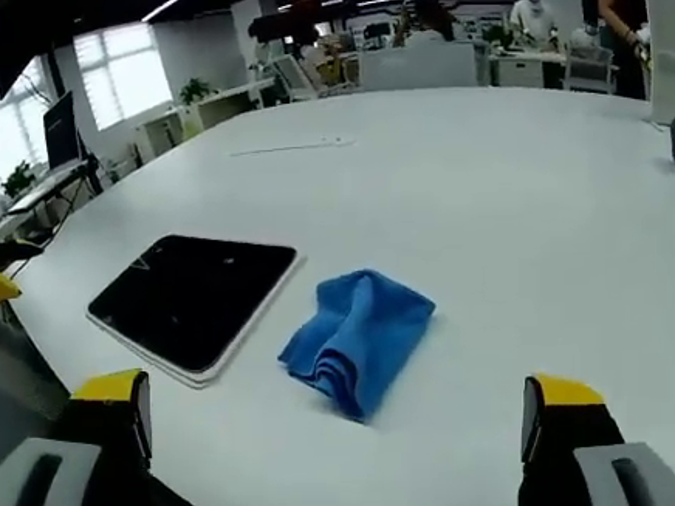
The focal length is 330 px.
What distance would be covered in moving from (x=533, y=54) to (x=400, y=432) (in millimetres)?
3338

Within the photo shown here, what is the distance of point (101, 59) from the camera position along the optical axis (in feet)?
10.621

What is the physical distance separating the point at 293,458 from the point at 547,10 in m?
4.547

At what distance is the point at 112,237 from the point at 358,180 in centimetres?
43.1

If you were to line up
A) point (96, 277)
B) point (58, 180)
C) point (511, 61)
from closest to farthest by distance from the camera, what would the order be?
1. point (96, 277)
2. point (58, 180)
3. point (511, 61)

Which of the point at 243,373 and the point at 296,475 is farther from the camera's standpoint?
the point at 243,373

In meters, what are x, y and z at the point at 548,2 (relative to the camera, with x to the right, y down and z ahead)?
(2.744, -3.069, 2.492)

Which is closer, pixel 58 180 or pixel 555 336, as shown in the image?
pixel 555 336

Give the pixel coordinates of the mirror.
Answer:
(194, 299)

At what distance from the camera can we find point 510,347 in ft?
0.619

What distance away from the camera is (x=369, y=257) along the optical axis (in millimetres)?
298

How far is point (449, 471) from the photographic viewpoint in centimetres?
13.5

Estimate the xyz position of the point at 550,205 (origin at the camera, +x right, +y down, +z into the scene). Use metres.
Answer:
(0.242, -0.050, 0.309)

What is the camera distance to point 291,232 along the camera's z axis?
0.362 meters

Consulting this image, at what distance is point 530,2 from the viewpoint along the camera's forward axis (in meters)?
2.498

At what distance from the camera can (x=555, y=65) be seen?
2.084m

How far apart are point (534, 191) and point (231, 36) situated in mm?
6750

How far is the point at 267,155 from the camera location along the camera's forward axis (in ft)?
2.109

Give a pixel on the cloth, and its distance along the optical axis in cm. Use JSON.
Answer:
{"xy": [356, 338], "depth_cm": 18.9}
